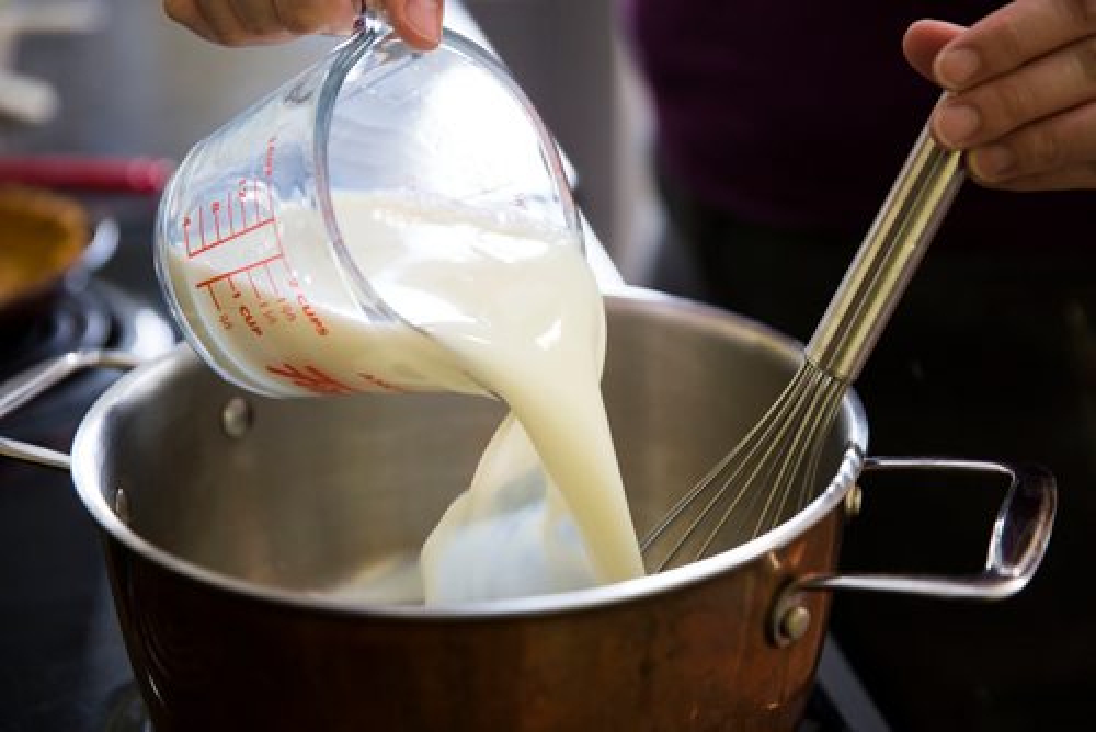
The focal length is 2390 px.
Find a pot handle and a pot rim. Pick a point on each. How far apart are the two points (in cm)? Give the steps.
Pot handle: pixel (1000, 557), depth ≈ 71.6 cm
Pot rim: pixel (461, 610), depth ≈ 65.7 cm
Difference in the image plane ≈ 15.9 cm
Depth difference = 71.6 - 65.7 = 5.9 cm
Straight-line distance = √(difference in the image plane² + depth difference²) = √(15.9² + 5.9²) = 17.0 cm
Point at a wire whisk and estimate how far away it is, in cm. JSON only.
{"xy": [816, 380], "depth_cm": 79.6}
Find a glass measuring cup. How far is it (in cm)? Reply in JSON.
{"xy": [301, 235], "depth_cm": 75.4}
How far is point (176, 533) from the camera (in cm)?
86.0
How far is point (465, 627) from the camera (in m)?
0.660
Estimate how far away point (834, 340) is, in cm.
78.6
